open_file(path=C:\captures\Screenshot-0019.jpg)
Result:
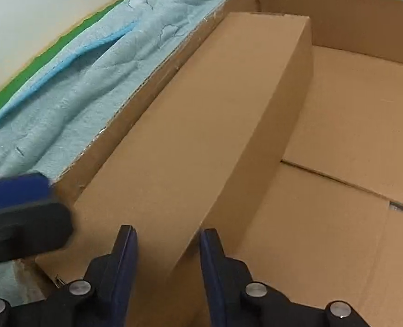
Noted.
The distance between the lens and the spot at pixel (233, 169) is 141 millimetres.
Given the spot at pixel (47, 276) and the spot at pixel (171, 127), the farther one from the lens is the spot at pixel (171, 127).
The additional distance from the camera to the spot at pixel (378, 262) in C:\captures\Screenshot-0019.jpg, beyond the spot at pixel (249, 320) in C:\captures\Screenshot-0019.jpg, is 75 millimetres.
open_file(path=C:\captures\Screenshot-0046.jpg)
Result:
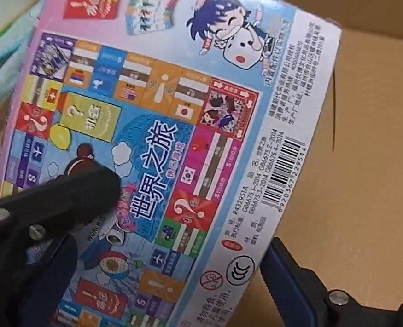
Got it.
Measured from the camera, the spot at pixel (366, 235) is 161 millimetres away.
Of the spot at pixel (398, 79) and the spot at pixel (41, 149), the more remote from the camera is the spot at pixel (398, 79).
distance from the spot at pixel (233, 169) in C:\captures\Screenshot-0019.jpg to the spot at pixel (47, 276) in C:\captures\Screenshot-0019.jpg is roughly 113 millimetres
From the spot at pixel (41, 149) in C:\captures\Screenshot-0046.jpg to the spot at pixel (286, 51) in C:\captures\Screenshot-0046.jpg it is 100 millimetres.
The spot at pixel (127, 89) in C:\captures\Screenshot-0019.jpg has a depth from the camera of 315 millimetres.
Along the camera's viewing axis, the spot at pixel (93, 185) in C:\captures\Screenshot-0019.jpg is 156 millimetres out.
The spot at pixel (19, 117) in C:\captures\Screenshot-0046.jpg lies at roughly 96 millimetres from the camera.
